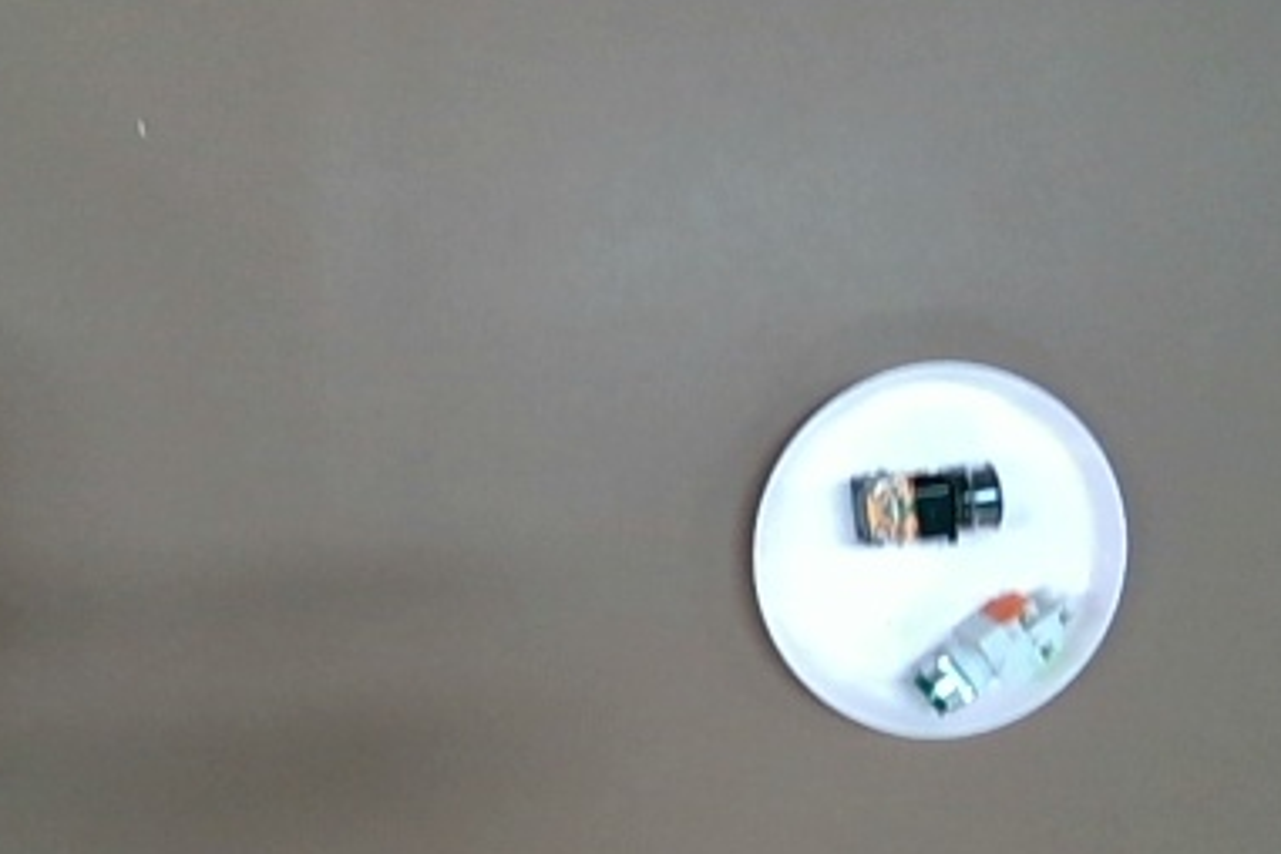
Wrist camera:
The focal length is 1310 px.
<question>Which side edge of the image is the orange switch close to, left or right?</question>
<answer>right</answer>
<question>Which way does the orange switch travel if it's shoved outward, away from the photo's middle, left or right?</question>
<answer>right</answer>
